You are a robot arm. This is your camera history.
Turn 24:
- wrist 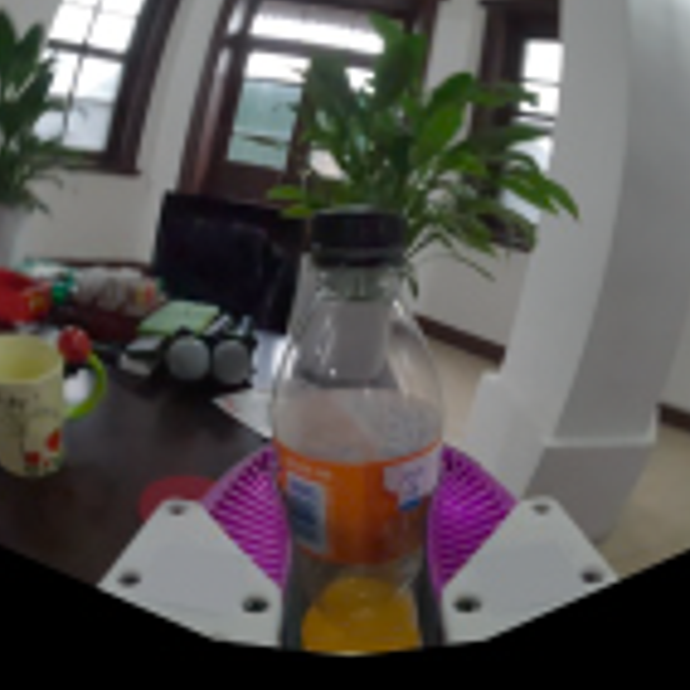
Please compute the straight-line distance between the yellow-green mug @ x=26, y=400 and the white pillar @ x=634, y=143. approximately 122.5 cm
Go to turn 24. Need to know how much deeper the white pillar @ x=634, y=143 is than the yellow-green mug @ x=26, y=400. approximately 54.7 cm
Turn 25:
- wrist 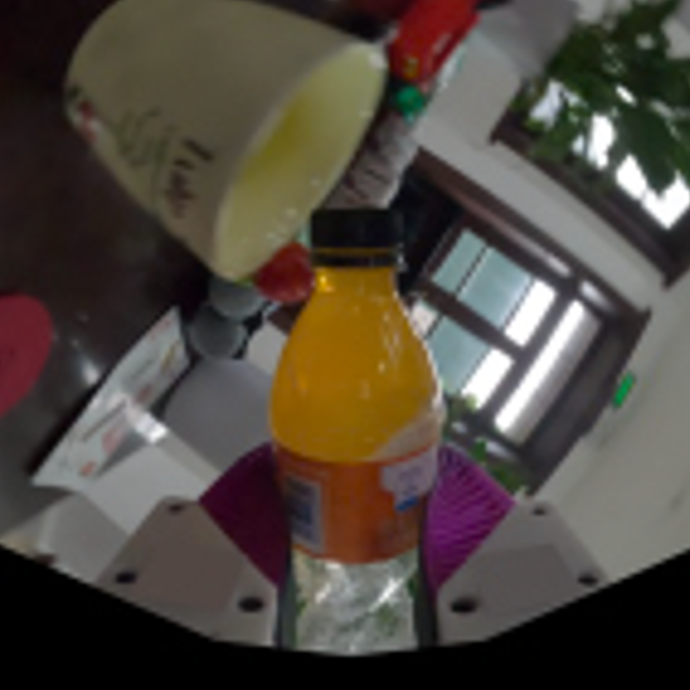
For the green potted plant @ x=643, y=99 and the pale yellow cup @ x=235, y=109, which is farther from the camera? the green potted plant
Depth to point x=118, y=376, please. approximately 32.3 cm
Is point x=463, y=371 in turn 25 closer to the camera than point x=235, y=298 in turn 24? no
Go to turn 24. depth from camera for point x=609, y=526 approximately 123.2 cm
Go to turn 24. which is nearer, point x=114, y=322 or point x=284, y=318 point x=114, y=322
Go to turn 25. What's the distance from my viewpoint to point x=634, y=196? approximately 260.6 cm
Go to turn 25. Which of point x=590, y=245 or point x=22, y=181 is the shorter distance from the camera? point x=22, y=181
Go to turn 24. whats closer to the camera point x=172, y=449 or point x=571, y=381 point x=172, y=449
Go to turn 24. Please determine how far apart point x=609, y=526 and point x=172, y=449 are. approximately 154.4 cm
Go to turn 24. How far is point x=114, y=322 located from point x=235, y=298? approximately 69.6 cm
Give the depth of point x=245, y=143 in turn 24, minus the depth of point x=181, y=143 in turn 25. 308.7 cm
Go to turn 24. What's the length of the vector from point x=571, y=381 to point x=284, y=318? approximately 83.1 cm
